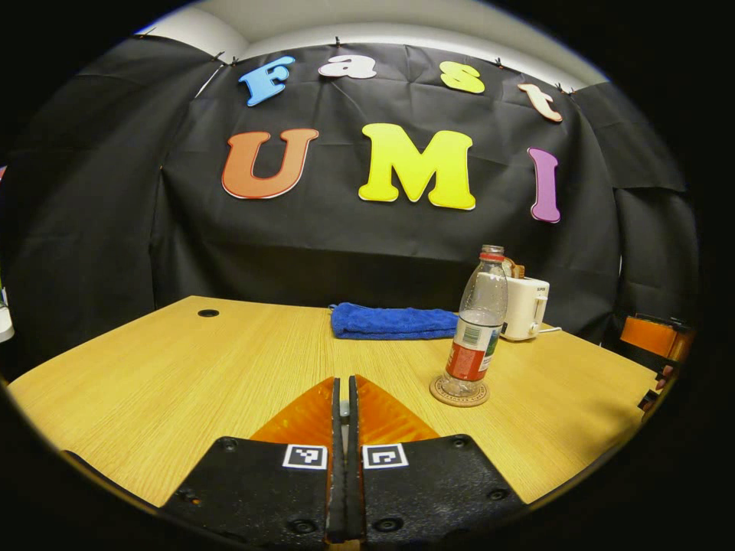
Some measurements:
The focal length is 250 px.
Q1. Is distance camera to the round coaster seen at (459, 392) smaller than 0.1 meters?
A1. No

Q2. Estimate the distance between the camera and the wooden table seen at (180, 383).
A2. 0.216 meters

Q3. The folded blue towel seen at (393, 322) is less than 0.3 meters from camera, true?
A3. No

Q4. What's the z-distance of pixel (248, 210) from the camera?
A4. 0.654 meters

